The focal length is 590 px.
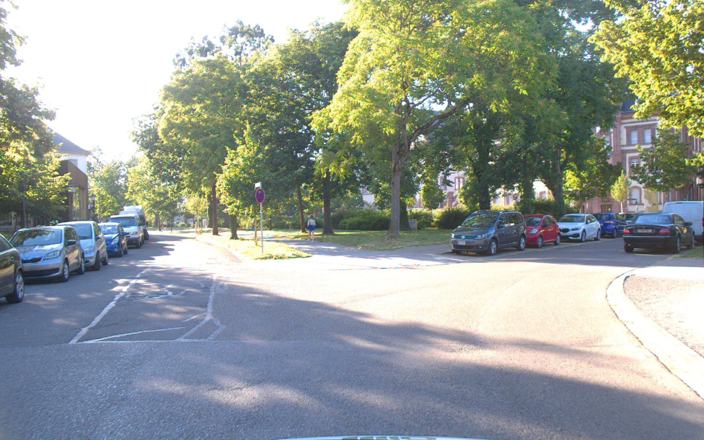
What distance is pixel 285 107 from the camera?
47053mm

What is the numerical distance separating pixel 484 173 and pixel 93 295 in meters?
32.4

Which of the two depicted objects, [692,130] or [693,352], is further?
[692,130]

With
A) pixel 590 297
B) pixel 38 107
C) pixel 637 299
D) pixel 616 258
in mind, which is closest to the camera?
pixel 637 299

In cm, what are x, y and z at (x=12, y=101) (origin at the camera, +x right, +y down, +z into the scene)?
(-1365, -435, 2339)

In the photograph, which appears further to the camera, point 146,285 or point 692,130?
point 146,285

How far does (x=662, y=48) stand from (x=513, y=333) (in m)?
3.94

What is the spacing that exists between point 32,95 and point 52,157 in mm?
8692

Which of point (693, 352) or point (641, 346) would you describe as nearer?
point (693, 352)

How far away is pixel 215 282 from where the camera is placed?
1406 centimetres

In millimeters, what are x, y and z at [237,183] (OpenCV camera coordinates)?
(-6485, -1693, 31829)

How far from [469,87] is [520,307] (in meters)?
16.4

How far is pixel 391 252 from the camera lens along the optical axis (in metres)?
23.9

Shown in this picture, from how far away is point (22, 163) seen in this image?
24.0 meters

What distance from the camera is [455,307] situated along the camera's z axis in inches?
384

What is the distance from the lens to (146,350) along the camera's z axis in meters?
6.91

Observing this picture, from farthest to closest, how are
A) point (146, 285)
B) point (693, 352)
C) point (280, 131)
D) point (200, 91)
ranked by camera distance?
point (280, 131) → point (200, 91) → point (146, 285) → point (693, 352)

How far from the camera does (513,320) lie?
8.60 m

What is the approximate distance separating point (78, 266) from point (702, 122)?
16225mm

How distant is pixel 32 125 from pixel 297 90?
20.7m

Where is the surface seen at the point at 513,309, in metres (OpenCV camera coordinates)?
(2.50, 1.42, 9.49)

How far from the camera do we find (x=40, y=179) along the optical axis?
29.6 metres

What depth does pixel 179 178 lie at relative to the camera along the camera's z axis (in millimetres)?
53197
